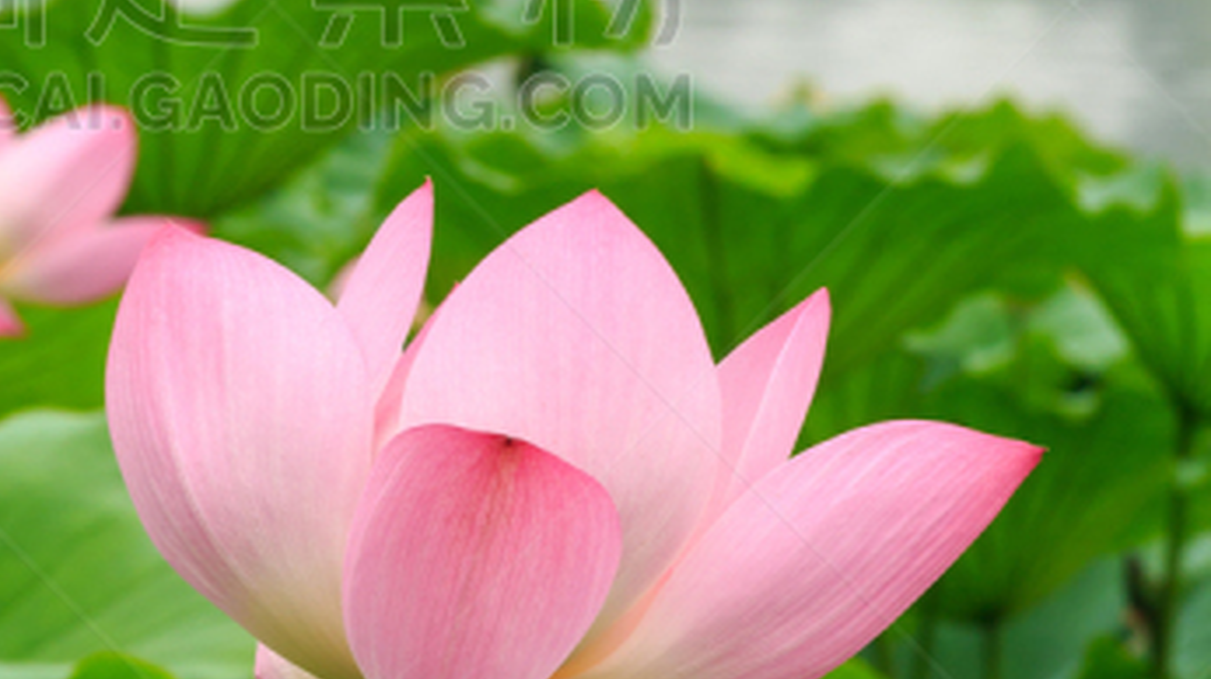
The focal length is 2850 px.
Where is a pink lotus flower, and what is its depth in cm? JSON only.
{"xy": [537, 505], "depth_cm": 64.2}
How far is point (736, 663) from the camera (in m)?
0.66
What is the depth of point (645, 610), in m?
0.67
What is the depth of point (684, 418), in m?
0.66
